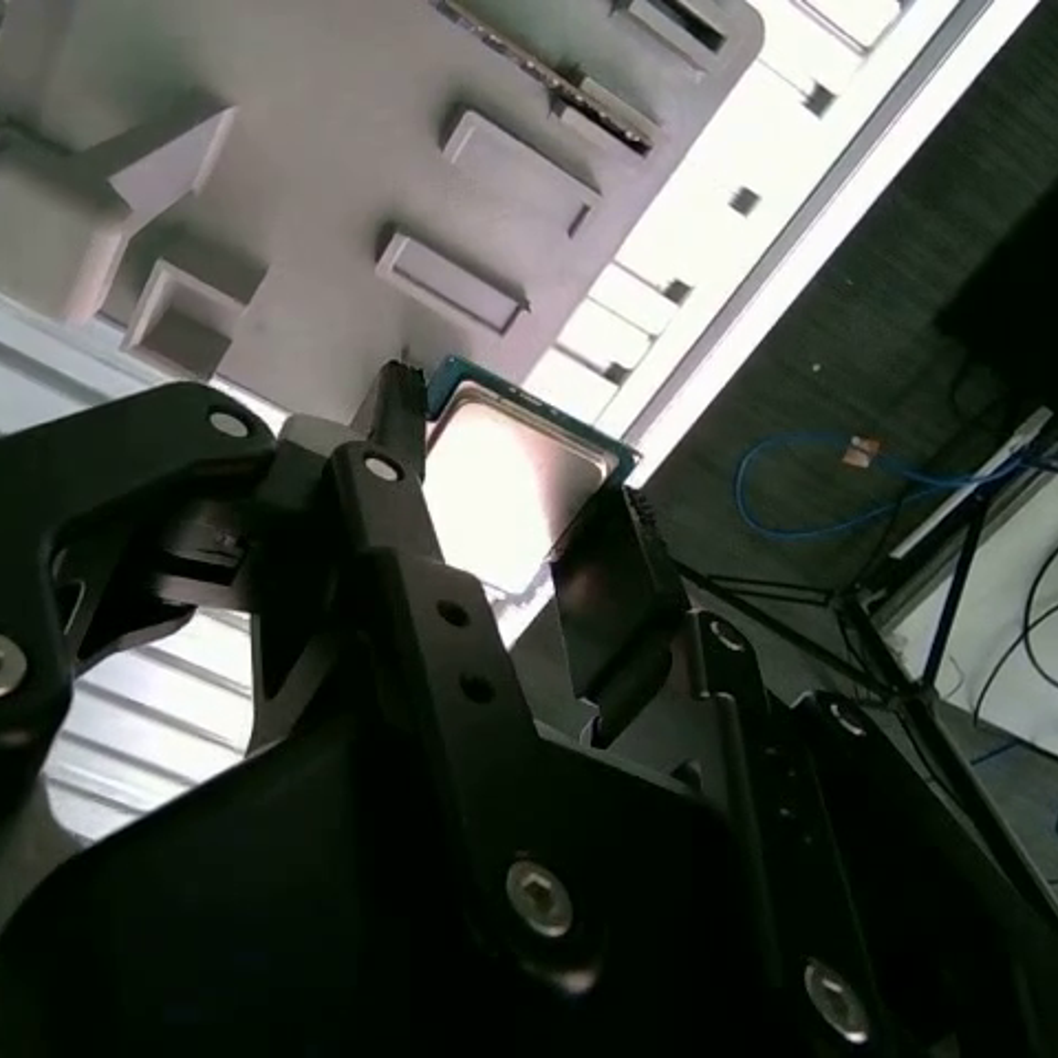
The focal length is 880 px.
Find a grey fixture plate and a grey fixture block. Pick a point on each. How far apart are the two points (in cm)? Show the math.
Grey fixture plate: at (349, 89), depth ≈ 29.4 cm
Grey fixture block: at (486, 153), depth ≈ 29.5 cm
Offset across the image ≈ 5.1 cm
Depth offset = 29.5 - 29.4 = 0.1 cm
Distance = √(offset across the image² + depth offset²) = √(5.1² + 0.1²) = 5.1 cm
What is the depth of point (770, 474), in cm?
135.7
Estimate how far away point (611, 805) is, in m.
0.08
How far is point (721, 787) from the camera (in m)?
0.09
